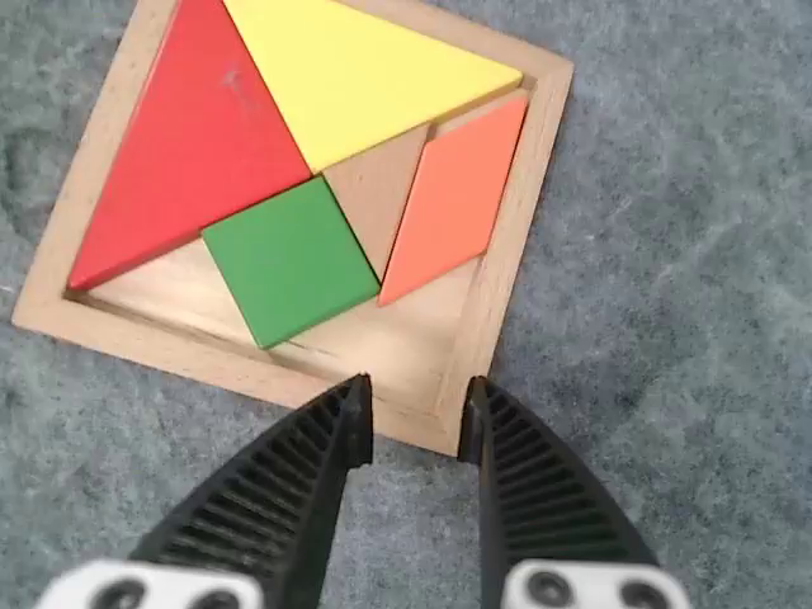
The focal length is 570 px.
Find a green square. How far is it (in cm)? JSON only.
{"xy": [288, 256], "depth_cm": 16.0}
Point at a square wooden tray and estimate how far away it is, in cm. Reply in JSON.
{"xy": [421, 348], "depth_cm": 16.5}
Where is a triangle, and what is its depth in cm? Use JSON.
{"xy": [353, 79], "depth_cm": 16.7}
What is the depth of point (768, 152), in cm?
18.7
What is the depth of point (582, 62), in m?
0.18
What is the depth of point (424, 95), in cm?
16.9
